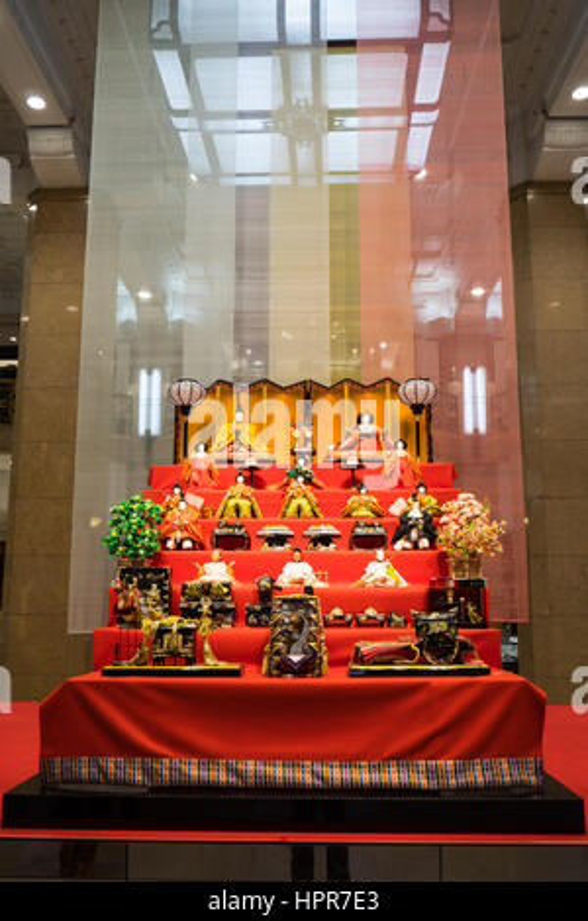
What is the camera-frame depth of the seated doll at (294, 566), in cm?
379.6
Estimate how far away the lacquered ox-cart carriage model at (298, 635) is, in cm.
316.6
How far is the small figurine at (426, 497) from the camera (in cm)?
457.0
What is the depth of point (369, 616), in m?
3.564
